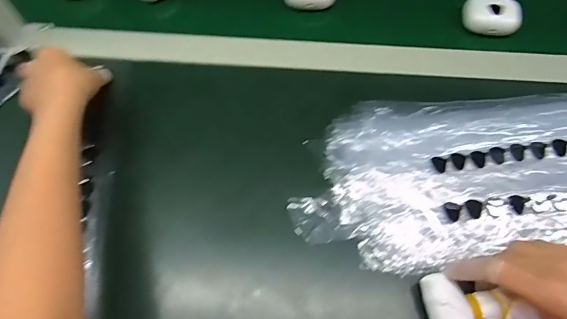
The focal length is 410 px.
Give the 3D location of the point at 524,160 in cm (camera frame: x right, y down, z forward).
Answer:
(22.7, 0.1, 36.7)

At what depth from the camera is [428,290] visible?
1.017 ft

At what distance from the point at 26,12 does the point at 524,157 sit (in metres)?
0.584

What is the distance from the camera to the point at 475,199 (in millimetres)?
356

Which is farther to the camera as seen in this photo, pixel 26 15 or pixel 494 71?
pixel 26 15

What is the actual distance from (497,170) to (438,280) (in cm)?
12.9

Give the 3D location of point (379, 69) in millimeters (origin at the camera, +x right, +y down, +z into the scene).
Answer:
(112, -104, 456)

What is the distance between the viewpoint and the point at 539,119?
1.280 feet

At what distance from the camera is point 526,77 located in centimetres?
42.5

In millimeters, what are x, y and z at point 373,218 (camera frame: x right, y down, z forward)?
(82, 53, 362)

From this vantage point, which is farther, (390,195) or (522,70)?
(522,70)

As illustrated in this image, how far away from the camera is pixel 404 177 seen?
37.2cm

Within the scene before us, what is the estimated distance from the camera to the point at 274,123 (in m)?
0.420

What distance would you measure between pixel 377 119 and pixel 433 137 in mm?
58

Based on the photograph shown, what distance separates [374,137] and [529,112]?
0.532ft

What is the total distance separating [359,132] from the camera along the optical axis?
397mm

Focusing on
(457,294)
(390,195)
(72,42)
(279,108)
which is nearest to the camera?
(457,294)

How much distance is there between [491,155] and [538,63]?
0.143 metres

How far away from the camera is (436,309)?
303 millimetres

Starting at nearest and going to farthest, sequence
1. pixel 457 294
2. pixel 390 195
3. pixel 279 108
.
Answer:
pixel 457 294 < pixel 390 195 < pixel 279 108

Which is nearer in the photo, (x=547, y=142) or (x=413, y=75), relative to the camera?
(x=547, y=142)

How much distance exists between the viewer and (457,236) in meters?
0.352

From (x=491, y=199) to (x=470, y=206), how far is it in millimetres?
20
